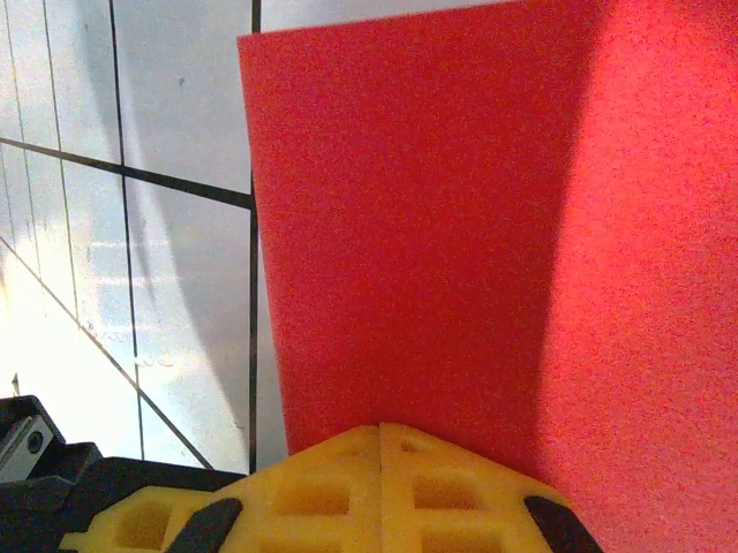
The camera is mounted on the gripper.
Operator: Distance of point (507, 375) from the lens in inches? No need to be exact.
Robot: I'd say 3 inches.
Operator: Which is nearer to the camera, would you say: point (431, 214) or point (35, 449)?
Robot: Pretty sure it's point (431, 214).
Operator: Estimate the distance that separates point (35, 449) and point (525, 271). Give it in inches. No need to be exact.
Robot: Straight line: 5 inches.
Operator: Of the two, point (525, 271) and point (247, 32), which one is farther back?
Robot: Probably point (247, 32).
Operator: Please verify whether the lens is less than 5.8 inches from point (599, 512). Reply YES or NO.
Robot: YES
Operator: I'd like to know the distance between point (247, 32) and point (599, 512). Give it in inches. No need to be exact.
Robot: Just about 5 inches.
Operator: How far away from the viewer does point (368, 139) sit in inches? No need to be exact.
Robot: 3 inches or so.
